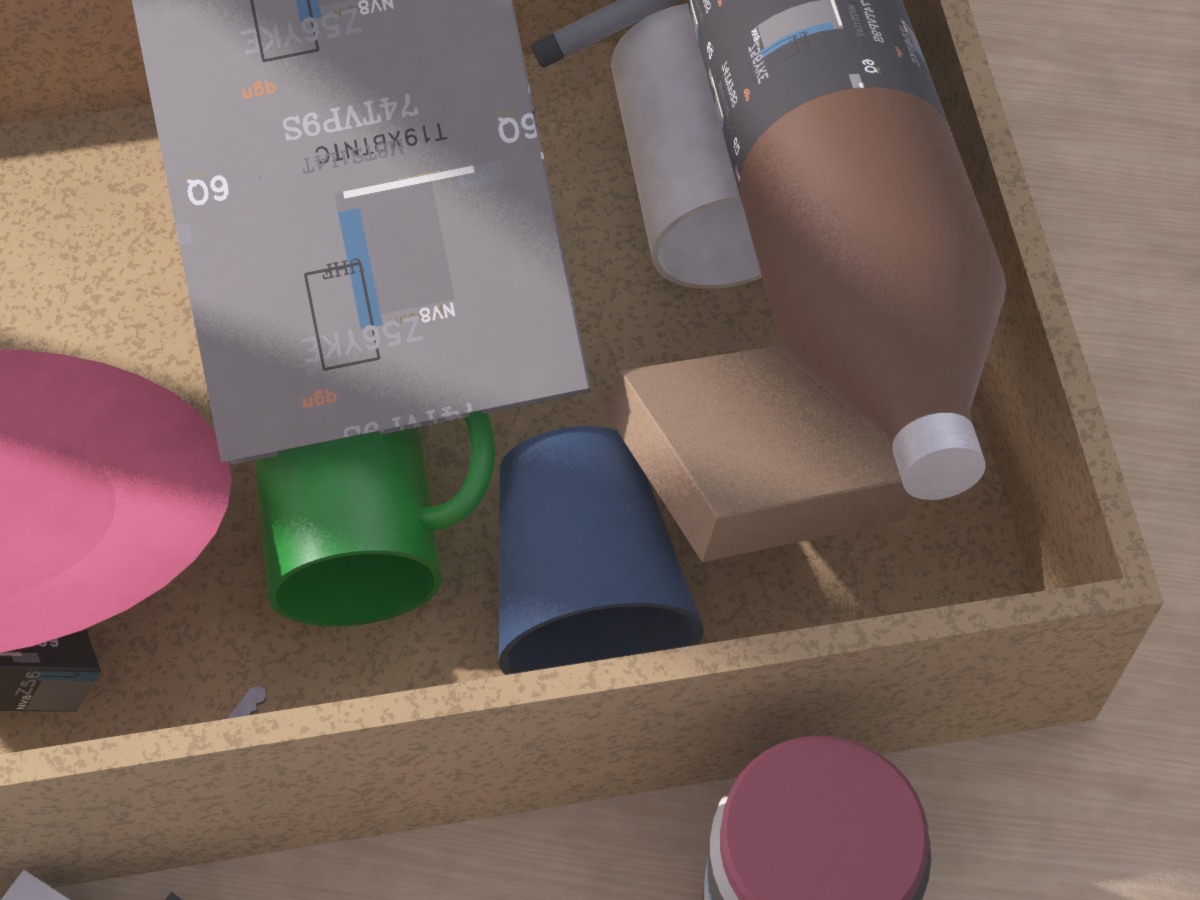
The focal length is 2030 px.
If you stretched a string from the box near (754, 452) straight to the bottle near (860, 218), how long would it be?
Approximately 11.4 centimetres.
60 centimetres: is the cup near (585, 556) farther than that from the camera?
Yes
What's the distance from my viewpoint to the bottle near (860, 218)?
Somewhere near 74.2 centimetres.
